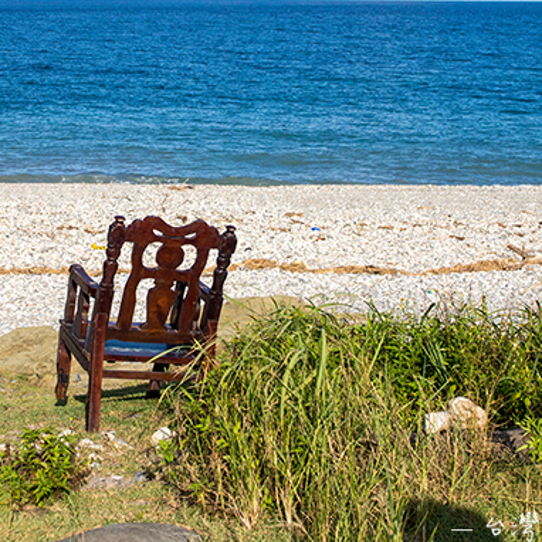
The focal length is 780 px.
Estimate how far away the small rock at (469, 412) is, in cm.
359.2
